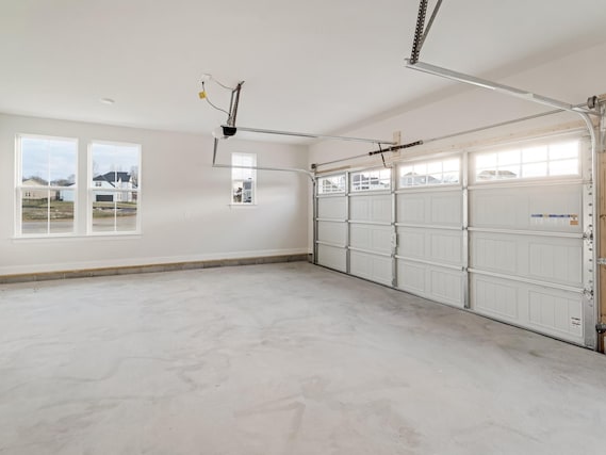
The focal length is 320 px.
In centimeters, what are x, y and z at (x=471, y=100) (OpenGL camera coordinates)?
(208, 157, -410)

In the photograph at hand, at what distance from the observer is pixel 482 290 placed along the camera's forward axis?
13.3 ft

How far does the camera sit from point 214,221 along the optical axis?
268 inches

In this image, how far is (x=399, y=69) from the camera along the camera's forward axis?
3.57 meters

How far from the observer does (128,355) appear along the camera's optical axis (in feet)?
8.82

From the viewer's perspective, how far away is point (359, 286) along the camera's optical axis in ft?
17.8

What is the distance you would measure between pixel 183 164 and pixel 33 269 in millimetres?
3177

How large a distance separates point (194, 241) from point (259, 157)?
7.71ft

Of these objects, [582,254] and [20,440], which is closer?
[20,440]

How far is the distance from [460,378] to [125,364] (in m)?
2.60

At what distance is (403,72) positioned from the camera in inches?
144

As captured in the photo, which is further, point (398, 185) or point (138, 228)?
point (138, 228)

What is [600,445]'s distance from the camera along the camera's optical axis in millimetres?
1791

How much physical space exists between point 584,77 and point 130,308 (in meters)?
5.45

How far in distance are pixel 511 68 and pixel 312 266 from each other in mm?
4856

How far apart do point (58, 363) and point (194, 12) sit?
9.82ft

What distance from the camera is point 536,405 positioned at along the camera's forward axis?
2.15 meters

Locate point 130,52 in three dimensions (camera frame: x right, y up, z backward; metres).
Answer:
(-1.70, 1.72, -3.10)

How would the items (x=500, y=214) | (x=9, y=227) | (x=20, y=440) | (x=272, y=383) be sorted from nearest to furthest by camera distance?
(x=20, y=440)
(x=272, y=383)
(x=500, y=214)
(x=9, y=227)

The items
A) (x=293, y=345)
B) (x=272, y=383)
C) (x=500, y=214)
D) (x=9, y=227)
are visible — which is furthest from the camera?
(x=9, y=227)

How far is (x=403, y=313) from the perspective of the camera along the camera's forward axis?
3.99 m

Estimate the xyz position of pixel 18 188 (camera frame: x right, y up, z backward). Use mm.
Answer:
(-4826, 669, -5248)

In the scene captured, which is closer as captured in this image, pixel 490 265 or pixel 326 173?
pixel 490 265
